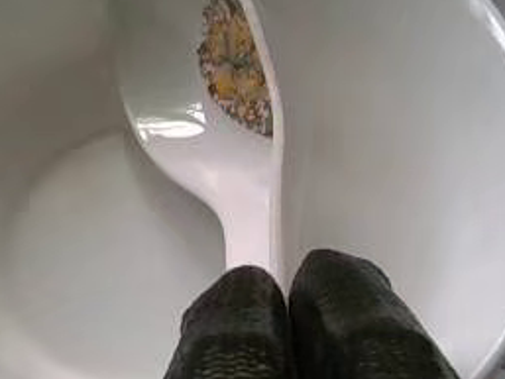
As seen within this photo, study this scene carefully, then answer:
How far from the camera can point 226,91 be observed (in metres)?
0.152

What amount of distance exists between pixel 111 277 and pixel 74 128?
0.035m

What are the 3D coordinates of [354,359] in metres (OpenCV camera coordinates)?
(0.009, 0.015, 0.068)

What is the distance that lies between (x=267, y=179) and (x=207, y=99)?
24 mm

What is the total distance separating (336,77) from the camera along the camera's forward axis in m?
0.152

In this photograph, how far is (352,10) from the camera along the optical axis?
0.488 feet

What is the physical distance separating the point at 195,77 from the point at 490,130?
0.055 m

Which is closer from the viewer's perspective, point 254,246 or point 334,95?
point 254,246

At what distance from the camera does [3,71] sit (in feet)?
0.502

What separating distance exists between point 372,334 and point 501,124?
79 millimetres

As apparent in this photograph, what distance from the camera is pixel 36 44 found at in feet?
0.509

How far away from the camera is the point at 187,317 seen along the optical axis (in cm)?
8.7

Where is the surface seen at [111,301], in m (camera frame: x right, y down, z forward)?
(-0.025, 0.020, 0.140)

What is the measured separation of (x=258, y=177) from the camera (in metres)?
0.143

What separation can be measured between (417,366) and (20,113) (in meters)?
0.112

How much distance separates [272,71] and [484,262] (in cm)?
4.9

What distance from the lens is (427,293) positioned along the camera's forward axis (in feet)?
0.439

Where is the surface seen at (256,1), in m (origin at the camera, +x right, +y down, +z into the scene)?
(0.001, -0.036, 0.154)

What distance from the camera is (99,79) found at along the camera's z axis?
0.162m
